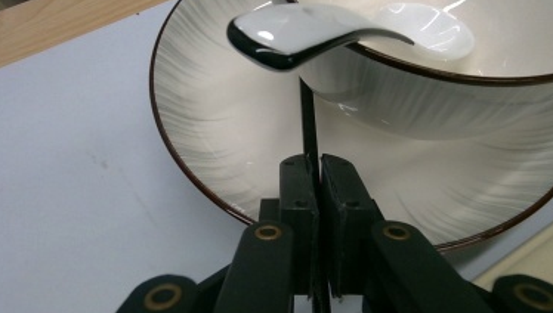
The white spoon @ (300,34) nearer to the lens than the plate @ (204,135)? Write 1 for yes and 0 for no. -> 1
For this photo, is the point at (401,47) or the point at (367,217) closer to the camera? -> point at (367,217)
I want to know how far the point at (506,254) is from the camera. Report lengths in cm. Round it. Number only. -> 12
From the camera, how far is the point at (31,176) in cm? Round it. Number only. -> 15
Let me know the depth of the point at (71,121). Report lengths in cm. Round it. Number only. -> 17
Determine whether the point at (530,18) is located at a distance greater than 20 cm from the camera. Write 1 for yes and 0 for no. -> 0
